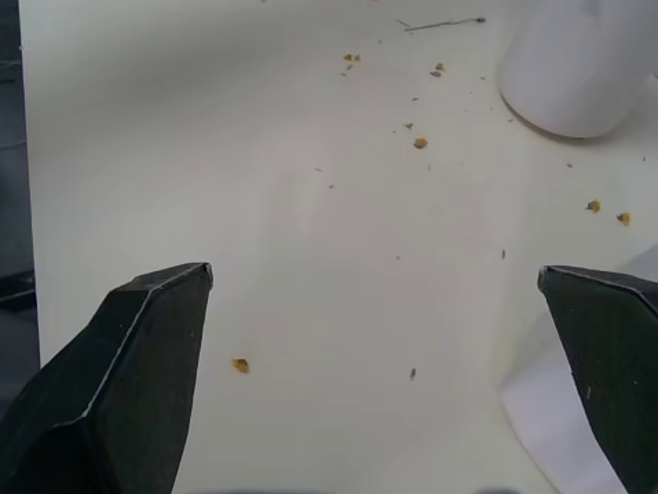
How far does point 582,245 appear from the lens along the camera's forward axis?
0.29 metres

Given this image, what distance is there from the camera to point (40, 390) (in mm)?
62

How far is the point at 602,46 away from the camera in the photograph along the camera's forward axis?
271mm

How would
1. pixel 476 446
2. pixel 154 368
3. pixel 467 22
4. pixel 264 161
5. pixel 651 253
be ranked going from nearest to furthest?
1. pixel 154 368
2. pixel 651 253
3. pixel 476 446
4. pixel 264 161
5. pixel 467 22

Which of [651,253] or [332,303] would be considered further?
[332,303]

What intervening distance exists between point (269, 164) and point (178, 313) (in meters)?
0.21

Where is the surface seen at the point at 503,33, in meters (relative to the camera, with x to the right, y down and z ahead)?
(0.126, -0.154, 0.385)

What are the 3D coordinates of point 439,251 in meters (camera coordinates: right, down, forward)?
(0.057, 0.002, 0.278)

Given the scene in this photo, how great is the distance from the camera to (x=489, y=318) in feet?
0.85

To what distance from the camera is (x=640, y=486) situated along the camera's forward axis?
0.250ft

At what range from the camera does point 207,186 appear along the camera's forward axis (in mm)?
282

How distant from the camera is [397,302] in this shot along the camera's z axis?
259mm

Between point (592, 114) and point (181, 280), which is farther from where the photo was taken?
point (592, 114)

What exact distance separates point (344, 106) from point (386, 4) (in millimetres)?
112

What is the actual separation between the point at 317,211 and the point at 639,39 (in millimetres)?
186

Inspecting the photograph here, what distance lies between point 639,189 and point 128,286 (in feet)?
1.06

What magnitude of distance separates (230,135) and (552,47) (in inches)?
7.14

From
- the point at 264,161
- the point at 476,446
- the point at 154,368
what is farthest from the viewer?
the point at 264,161

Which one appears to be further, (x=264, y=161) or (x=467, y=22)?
(x=467, y=22)

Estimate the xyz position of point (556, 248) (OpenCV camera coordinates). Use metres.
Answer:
(0.122, 0.001, 0.289)

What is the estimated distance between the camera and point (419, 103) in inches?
13.15

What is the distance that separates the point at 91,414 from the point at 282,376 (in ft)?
0.59

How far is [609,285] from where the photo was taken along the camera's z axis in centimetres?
8.4
